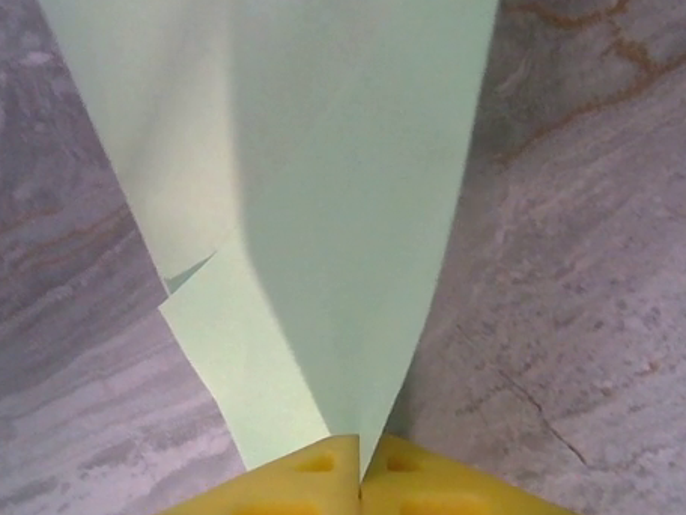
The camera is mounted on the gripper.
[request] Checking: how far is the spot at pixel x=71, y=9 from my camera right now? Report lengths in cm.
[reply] 13.5 centimeters
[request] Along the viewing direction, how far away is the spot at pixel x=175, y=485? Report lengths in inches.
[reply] 4.7 inches
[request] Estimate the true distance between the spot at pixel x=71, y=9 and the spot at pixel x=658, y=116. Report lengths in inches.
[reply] 5.0 inches
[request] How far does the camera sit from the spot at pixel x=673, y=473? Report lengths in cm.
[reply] 9.7 centimeters
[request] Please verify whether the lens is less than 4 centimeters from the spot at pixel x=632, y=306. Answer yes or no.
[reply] No
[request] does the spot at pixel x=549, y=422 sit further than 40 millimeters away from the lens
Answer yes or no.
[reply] Yes
